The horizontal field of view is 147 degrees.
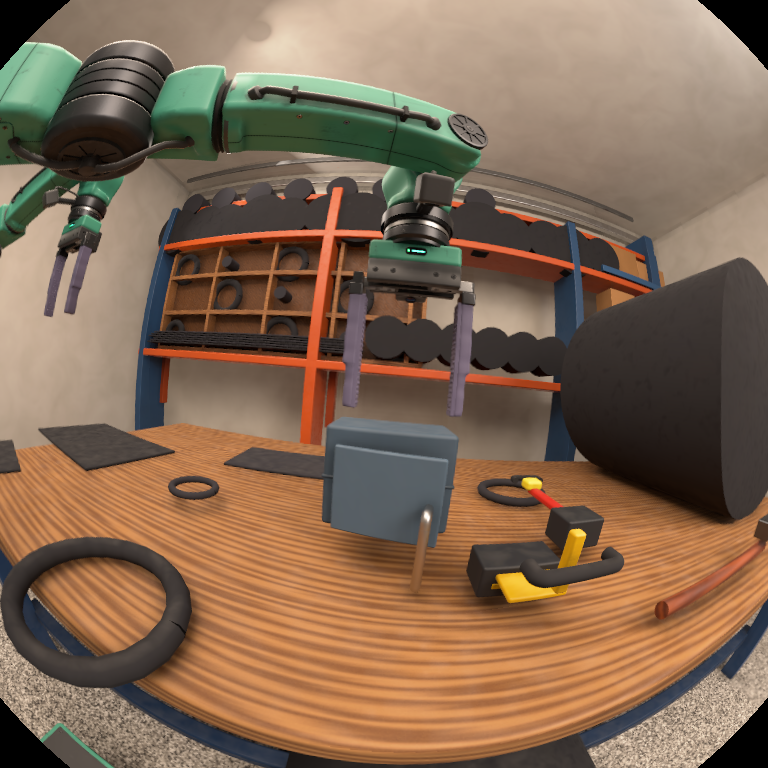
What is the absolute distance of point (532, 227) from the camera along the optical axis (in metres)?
2.005

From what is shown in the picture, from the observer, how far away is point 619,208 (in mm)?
2285

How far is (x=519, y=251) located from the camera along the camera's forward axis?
1.977 m

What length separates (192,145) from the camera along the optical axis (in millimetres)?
131

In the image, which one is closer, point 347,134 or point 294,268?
point 347,134

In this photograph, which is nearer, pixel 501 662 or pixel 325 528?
pixel 501 662

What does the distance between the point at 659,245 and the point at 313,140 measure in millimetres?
4700

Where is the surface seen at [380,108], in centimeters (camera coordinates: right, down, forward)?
(-0.2, -19.2, 14.6)

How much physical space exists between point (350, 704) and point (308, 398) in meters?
1.906

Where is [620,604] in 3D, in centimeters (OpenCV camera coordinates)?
(40.8, 38.1, 29.7)

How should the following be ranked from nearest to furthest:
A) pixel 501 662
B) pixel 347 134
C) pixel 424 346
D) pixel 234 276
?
pixel 347 134 → pixel 501 662 → pixel 424 346 → pixel 234 276

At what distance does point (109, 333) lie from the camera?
82.16 inches

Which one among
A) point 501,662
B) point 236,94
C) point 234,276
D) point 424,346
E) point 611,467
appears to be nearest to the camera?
point 236,94

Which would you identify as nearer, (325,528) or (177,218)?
(325,528)

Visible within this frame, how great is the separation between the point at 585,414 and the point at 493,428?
1.579m

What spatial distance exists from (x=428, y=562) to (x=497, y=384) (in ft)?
5.434

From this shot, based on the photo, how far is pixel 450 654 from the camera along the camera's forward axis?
0.880ft

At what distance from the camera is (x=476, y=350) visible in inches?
78.73

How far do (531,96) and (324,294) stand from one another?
2317mm

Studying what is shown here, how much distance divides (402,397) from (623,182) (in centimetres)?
328.6

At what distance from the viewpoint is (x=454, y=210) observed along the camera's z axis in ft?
6.644

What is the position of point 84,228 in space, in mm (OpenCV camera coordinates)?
(-437, -227, 233)

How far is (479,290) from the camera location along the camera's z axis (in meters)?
2.660
